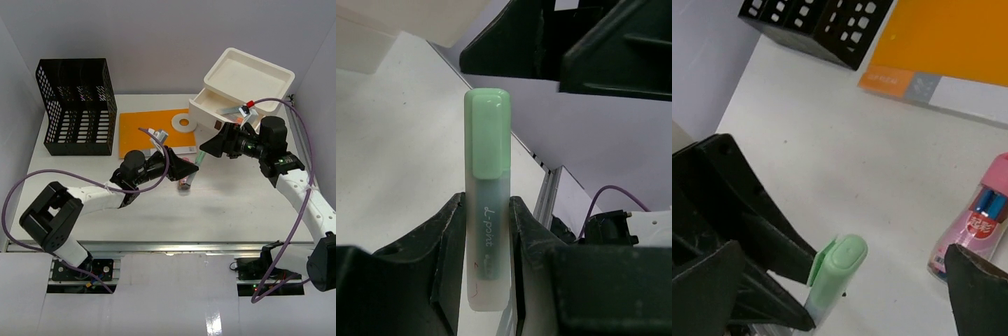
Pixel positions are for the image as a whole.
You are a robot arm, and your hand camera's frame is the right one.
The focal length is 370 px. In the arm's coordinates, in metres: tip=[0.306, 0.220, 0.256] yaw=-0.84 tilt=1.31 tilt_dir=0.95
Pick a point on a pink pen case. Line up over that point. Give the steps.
Pink pen case: pixel (988, 215)
Going straight down, the gripper lands at: (865, 258)
Gap right in the image: about -0.011 m, ignoring height (the point only appears right of the landing spot because of the viewpoint)
Gap up in the image: about 0.072 m
Image right, in the arm's axes = (cos(yaw), sin(yaw)) = (cos(-0.84), sin(-0.84)) = (0.667, -0.745)
Image up, in the arm's axes = (-sin(yaw), cos(yaw)) = (0.745, 0.667)
Move = gap right * image right + gap up * image up = -0.011 * (0.667, -0.745) + 0.072 * (0.745, 0.667) = (0.046, 0.056) m
Goal = tip + move = (0.306, 0.220) + (0.046, 0.056) = (0.352, 0.276) m
Distance to move = sqrt(0.046^2 + 0.056^2) = 0.072 m
Already lined up (within 0.02 m)? 0.072 >= 0.02, so no
